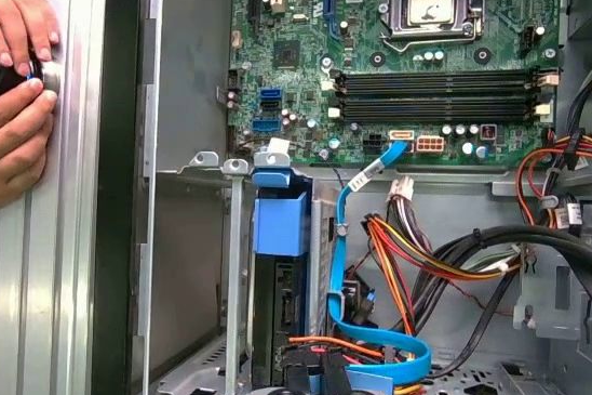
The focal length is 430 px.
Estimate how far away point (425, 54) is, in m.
0.316
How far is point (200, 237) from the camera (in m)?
0.320
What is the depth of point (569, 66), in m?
0.306
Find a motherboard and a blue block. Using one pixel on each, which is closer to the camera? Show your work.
Motherboard: pixel (368, 43), depth ~ 33.2 cm
Blue block: pixel (282, 221), depth ~ 20.2 cm
Comparison: 20.2 < 33.2
Closer: blue block
